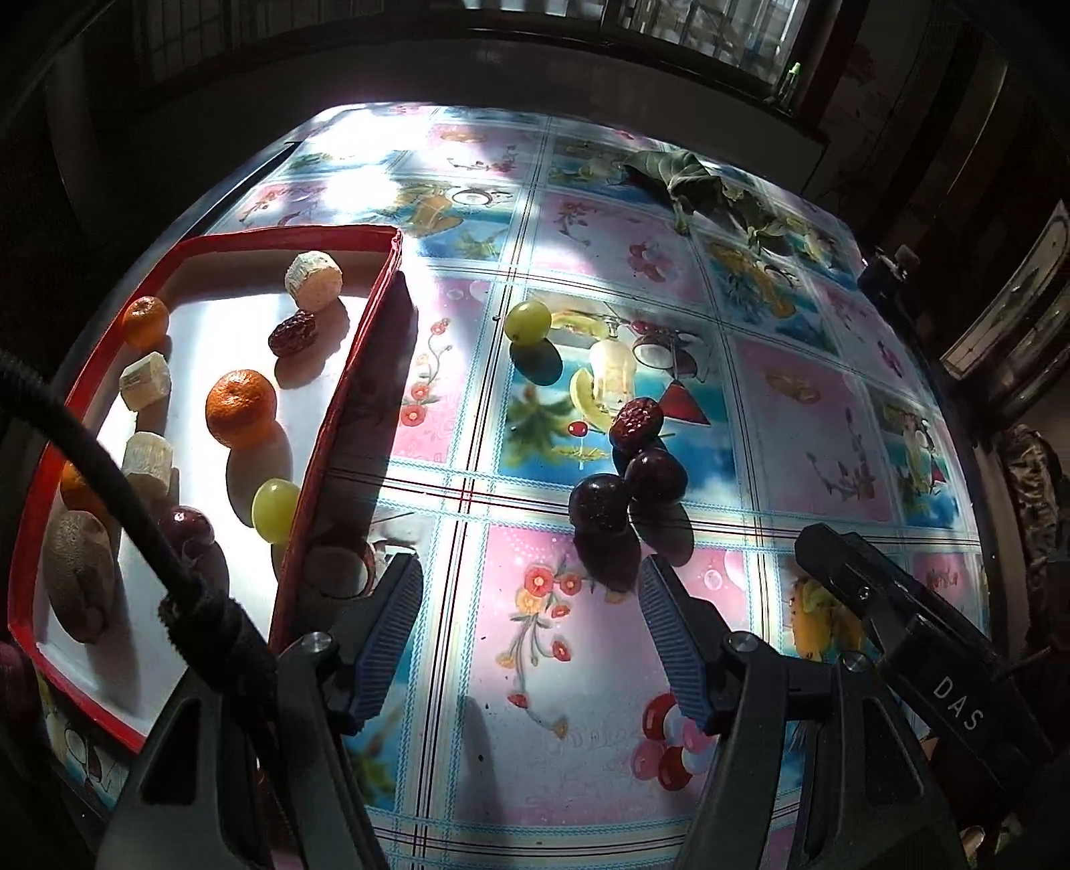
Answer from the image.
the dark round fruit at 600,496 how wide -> Around 0.02 metres.
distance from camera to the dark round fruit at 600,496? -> Around 0.16 metres.
